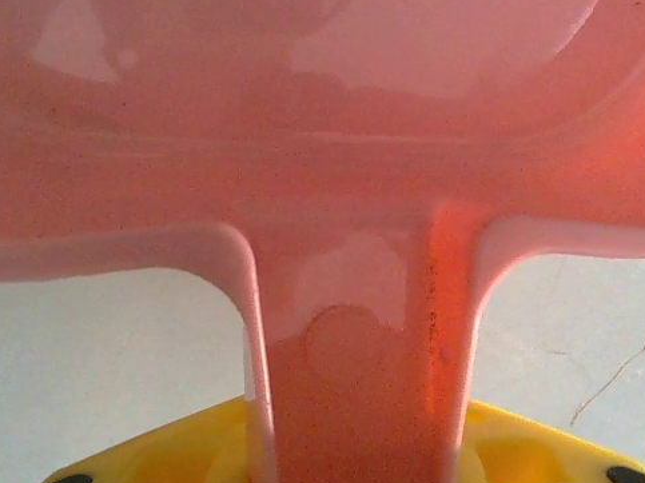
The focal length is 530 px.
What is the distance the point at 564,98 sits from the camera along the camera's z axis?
85 millimetres

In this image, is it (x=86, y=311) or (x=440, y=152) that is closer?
(x=440, y=152)

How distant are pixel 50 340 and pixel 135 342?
0.055 ft

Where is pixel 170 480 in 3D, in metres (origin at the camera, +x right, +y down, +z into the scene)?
(-0.022, 0.034, 0.076)

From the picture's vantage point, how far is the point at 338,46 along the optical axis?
8.3 centimetres

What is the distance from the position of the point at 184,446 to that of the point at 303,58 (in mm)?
60

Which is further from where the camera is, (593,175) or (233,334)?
(233,334)

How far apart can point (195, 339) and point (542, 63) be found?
0.090 metres

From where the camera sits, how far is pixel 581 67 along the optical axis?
85mm

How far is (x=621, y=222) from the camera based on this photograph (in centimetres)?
6.1

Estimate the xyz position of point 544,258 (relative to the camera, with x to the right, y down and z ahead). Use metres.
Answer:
(0.055, 0.004, 0.129)

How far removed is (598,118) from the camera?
0.082 m

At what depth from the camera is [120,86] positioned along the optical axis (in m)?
0.081

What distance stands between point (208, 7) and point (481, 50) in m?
0.044

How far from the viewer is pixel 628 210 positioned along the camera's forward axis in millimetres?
63

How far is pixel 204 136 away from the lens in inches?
3.30

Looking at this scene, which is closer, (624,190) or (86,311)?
(624,190)

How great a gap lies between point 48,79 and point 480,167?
6.6 centimetres

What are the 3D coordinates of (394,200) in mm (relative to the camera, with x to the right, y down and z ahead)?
(8, -5, 62)

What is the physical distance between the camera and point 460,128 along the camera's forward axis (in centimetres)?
8.6

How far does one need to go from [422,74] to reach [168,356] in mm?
82
